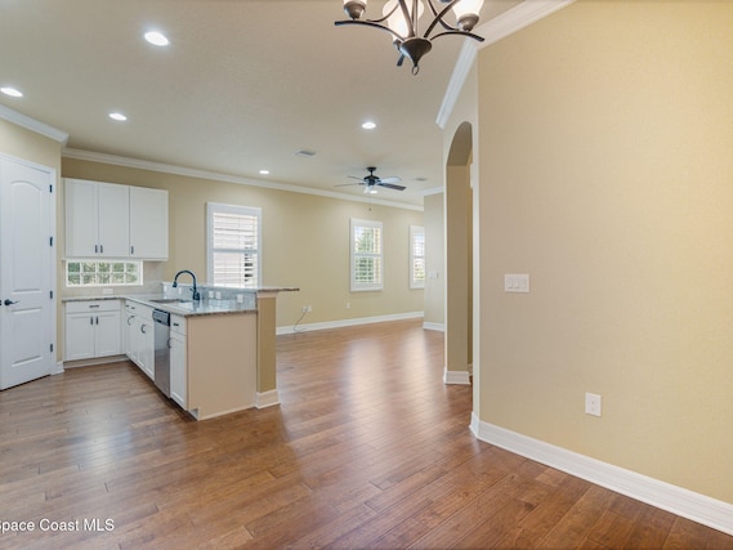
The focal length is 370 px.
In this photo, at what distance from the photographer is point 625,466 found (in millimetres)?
2095

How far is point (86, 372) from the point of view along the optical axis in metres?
4.33

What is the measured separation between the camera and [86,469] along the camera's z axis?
221cm

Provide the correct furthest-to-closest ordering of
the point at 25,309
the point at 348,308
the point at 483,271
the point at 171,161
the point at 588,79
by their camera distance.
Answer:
the point at 348,308
the point at 171,161
the point at 25,309
the point at 483,271
the point at 588,79

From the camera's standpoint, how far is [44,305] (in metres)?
4.05

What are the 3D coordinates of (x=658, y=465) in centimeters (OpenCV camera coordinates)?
(154, 101, 200)

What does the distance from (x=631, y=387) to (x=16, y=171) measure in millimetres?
5669

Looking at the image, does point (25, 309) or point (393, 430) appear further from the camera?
point (25, 309)

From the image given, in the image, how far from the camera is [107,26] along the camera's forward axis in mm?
2384

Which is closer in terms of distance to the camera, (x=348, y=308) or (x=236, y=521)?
(x=236, y=521)

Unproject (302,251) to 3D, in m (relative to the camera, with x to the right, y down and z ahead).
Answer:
(-1.30, -0.46, 7.28)

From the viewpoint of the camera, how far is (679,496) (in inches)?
76.4

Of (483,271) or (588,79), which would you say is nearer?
(588,79)

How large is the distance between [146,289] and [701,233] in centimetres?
611

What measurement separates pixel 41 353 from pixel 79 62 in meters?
3.22

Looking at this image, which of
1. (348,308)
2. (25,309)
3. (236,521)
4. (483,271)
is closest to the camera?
(236,521)

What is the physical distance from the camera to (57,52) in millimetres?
2643

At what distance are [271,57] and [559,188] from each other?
2.28 metres

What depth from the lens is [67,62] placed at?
110 inches

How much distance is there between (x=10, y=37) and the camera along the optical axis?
8.13 ft

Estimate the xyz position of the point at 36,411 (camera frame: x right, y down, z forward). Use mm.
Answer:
(-2902, 1200, 3099)

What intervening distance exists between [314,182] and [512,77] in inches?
189

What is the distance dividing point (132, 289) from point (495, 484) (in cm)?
531
